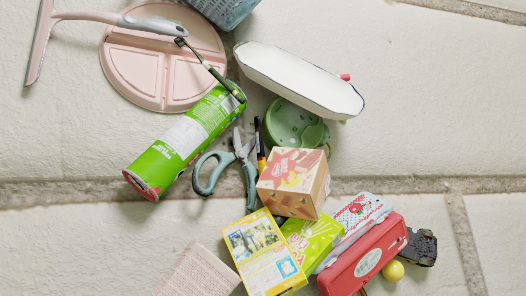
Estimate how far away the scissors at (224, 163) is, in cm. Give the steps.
Edge pixels: (253, 136), (252, 212)
Actual size parallel to the image plane ≈ 12.9 cm
Size in the image = √((253 - 252)² + (212 - 136)²) = 76 px
Focal length ≈ 380 px
Distance = focal length × actual size / size in the image = 380 × 12.9 / 76 = 64.5 cm
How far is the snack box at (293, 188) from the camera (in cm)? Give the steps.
Edge pixels: (256, 183), (329, 183)
Actual size parallel to the image plane ≈ 12.4 cm
Size in the image = 329 - 256 = 73 px
Distance = focal length × actual size / size in the image = 380 × 12.4 / 73 = 64.5 cm
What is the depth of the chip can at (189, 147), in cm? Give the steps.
Edge pixels: (229, 92), (135, 190)
Actual size parallel to the image plane ≈ 22.6 cm
Size in the image = √((229 - 135)² + (190 - 92)²) = 136 px
Distance = focal length × actual size / size in the image = 380 × 22.6 / 136 = 63.1 cm
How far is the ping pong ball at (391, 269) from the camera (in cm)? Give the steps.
Edge pixels: (386, 279), (401, 263)
Actual size parallel to the image plane ≈ 4.1 cm
Size in the image = √((401 - 386)² + (279 - 263)²) = 22 px
Distance = focal length × actual size / size in the image = 380 × 4.1 / 22 = 70.8 cm
